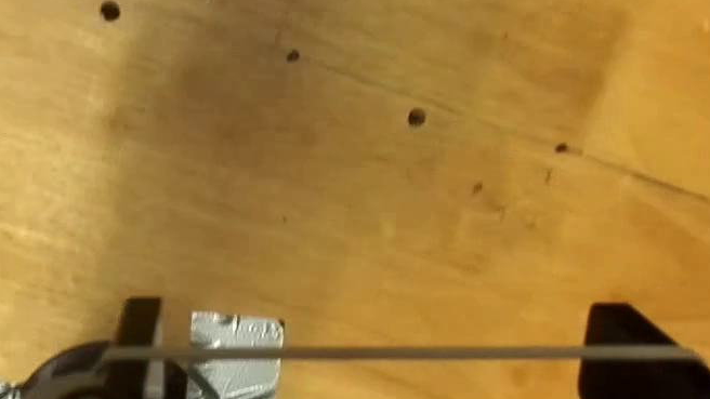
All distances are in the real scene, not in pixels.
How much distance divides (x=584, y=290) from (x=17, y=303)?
0.963ft

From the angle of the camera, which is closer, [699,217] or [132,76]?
[132,76]

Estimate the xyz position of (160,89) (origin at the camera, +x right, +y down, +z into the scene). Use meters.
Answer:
(-0.093, -0.053, 0.373)

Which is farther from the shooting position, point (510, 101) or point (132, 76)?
point (510, 101)

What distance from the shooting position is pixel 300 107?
390 mm

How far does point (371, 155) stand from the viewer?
0.403 metres

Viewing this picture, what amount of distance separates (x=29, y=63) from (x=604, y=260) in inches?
12.12

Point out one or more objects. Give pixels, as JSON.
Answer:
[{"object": "pale rubber band", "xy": [429, 351]}]

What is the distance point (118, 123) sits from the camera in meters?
0.371

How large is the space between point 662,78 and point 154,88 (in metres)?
0.252

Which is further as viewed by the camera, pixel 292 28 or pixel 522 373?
pixel 522 373

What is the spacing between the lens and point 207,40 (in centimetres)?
37.3

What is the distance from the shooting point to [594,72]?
1.371ft

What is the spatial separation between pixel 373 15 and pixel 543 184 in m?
0.123

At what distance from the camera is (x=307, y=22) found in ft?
1.255

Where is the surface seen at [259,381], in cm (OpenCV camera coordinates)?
(-5.0, 9.5, 41.1)

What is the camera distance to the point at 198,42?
37.2cm

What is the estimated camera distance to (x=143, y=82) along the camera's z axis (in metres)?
0.370
